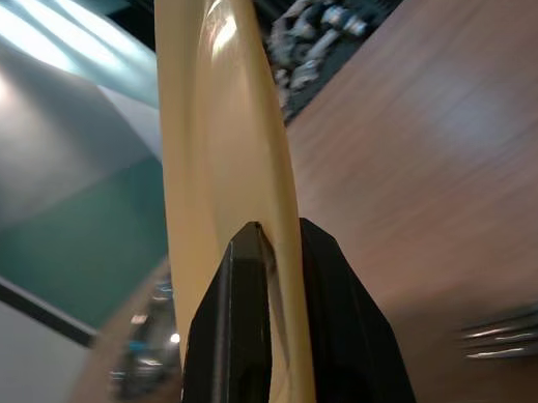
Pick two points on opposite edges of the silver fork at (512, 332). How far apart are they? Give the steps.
True size ≈ 1.9 cm
Edges: (509, 310), (516, 356)
Size in pixels = √((516 - 509)² + (356 - 310)²) = 47 px
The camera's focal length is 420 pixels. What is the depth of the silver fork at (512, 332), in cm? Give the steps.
Depth = focal length · true size / size in pixels = 420 · 1.9 / 47 = 17.0 cm
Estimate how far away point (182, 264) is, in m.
0.214
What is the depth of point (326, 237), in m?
0.088
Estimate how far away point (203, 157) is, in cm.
17.1
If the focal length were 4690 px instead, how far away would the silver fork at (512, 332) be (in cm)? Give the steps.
Depth = focal length · true size / size in pixels = 4690 · 1.9 / 47 = 189.6 cm
